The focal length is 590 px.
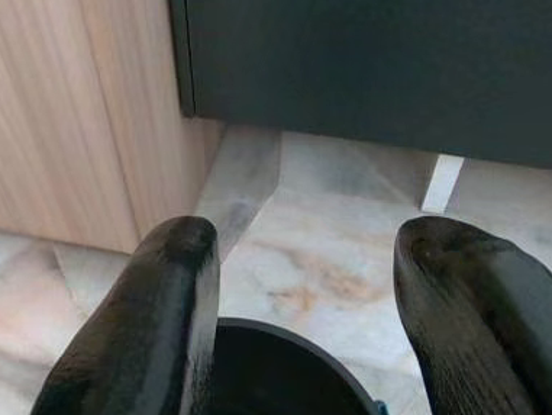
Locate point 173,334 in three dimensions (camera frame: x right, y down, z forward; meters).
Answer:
(-0.011, 0.014, 0.062)

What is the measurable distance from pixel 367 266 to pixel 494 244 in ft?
2.69

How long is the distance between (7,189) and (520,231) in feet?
2.47

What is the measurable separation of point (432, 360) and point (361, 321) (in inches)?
29.94

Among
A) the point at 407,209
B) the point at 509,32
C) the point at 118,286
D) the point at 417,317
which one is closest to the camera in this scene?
the point at 118,286

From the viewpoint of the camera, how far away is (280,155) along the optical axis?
102.3 cm

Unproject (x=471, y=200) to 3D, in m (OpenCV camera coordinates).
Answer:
(0.310, -0.010, 0.968)

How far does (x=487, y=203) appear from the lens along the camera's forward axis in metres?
0.96

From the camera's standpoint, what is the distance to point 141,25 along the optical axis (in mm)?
603

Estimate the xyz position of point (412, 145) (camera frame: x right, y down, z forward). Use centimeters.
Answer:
(16.8, -7.7, 75.4)

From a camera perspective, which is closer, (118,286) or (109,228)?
(118,286)

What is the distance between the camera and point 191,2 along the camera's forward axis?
0.66m

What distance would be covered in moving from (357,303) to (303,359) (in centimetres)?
33.9

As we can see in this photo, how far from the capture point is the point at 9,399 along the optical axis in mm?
739

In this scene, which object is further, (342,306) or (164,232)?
(342,306)

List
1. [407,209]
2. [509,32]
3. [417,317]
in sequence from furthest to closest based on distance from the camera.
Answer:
[407,209]
[509,32]
[417,317]

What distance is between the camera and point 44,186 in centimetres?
71.1

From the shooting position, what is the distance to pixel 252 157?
101.9 centimetres

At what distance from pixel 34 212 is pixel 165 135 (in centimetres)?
21.0

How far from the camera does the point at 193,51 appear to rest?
0.71 metres

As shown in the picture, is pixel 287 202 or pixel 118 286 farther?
pixel 287 202

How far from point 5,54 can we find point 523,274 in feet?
1.95

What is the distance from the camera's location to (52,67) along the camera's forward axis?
56.3cm
